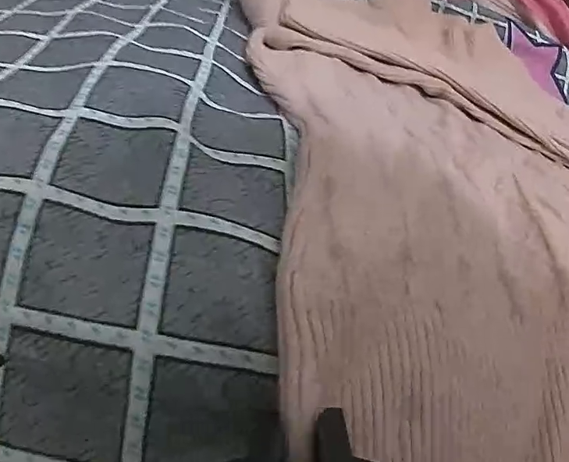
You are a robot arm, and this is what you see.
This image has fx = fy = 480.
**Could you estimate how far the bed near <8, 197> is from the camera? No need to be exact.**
13 centimetres from the camera.

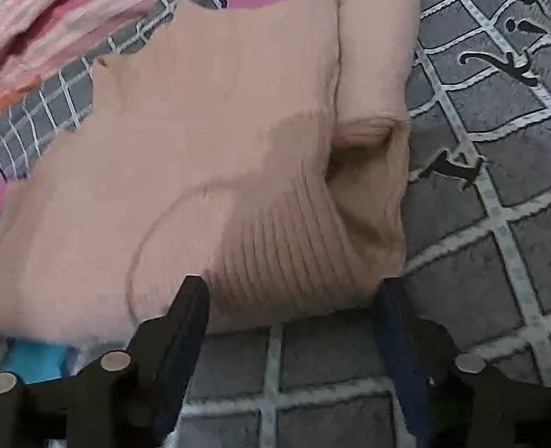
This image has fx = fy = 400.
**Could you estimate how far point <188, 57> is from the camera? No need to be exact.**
27 centimetres from the camera.

